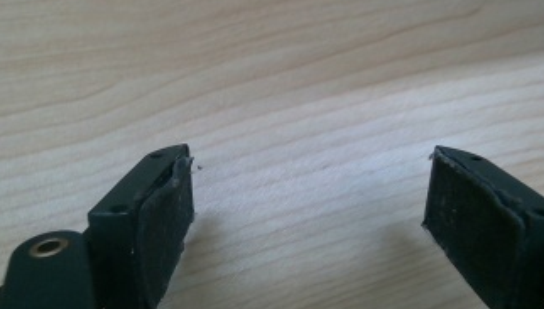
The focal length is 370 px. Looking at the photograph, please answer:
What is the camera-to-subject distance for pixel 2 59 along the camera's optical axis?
0.469ft

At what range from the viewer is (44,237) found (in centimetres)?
6.6

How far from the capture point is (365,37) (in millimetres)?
152

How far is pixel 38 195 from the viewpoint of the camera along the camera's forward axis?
0.117m

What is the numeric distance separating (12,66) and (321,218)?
131mm

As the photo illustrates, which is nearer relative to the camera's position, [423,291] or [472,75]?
[423,291]

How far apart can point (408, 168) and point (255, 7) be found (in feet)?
0.309

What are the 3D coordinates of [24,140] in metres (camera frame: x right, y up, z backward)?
(-0.085, 0.005, -0.126)

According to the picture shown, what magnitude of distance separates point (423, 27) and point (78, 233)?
0.491 ft

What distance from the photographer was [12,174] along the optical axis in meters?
0.120

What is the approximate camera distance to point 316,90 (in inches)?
5.44

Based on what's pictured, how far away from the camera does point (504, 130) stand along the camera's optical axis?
0.131 meters

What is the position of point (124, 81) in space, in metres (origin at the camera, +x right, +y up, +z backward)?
(-0.056, 0.028, -0.139)

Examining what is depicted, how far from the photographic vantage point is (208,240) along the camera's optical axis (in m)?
0.111

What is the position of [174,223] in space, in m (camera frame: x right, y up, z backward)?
(-0.022, -0.016, -0.083)

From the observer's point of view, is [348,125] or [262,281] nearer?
[262,281]

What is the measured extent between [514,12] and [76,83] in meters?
0.187

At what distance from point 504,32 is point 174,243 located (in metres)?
0.158

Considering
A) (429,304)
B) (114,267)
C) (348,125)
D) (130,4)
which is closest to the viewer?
(114,267)

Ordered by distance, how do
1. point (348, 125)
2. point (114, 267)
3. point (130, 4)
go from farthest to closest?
point (130, 4), point (348, 125), point (114, 267)

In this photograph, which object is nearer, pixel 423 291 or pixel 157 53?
pixel 423 291

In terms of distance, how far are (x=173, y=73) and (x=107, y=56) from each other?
29mm

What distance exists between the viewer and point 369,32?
15.3cm
